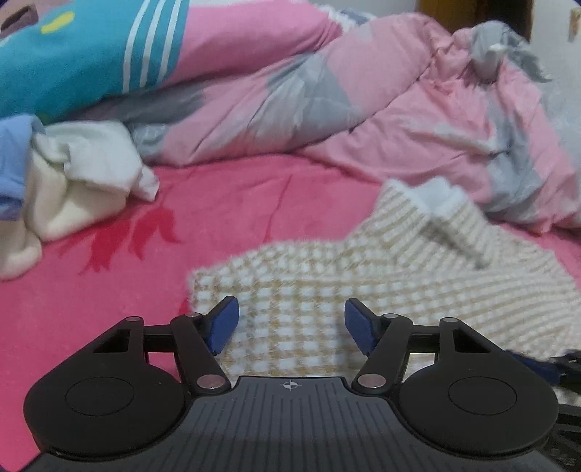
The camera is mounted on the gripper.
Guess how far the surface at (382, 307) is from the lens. 17.1 cm
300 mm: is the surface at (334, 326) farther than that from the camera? nope
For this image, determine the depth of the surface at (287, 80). 33.1 cm
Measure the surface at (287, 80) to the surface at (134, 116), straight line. 22.2 cm
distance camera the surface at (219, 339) 11.0 cm
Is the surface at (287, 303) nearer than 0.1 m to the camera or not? nope
